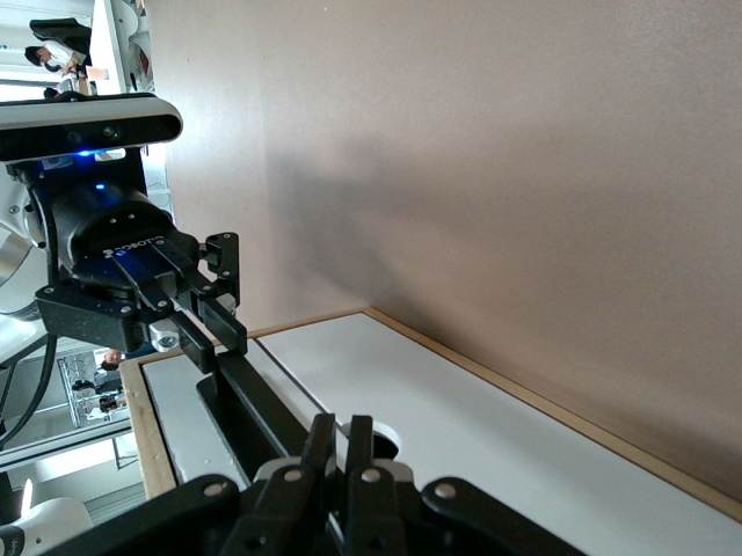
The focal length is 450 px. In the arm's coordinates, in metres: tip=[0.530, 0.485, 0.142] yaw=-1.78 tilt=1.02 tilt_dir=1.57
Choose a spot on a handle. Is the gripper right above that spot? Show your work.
Handle: at (251, 399)
Where the gripper would land: (571, 351)
Error right in the image ≈ -0.061 m
Error up in the image ≈ -0.009 m
Image right, in the arm's axes = (cos(yaw), sin(yaw)) = (cos(-1.78), sin(-1.78)) = (-0.208, -0.978)
Image up, in the arm's axes = (-sin(yaw), cos(yaw)) = (0.978, -0.208)
Move = error right × image right + error up × image up = -0.061 × (-0.208, -0.978) + (-0.009) × (0.978, -0.208) = (0.004, 0.062) m
Target = tip + move = (0.530, 0.485) + (0.004, 0.062) = (0.534, 0.547) m
Distance to move = √(0.004² + 0.062²) = 0.062 m
Lined up (within 0.02 m)? 0.062 ≥ 0.02, so no
